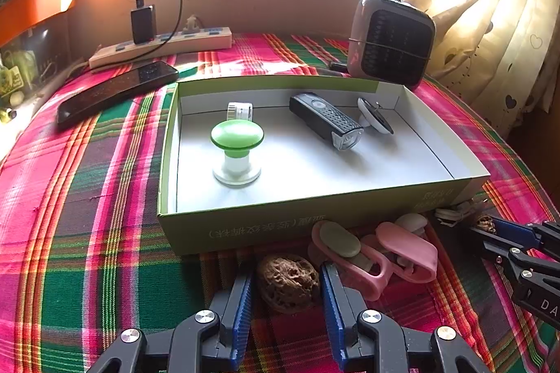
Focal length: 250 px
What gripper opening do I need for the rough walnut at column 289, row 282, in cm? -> 2.7 cm wide.
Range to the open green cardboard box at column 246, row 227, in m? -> Somewhere near 0.120 m.
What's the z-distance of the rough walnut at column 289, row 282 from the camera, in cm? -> I'd say 10.0 cm.
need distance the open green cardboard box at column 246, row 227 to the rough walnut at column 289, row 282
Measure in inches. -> My estimate is 1.4 in.
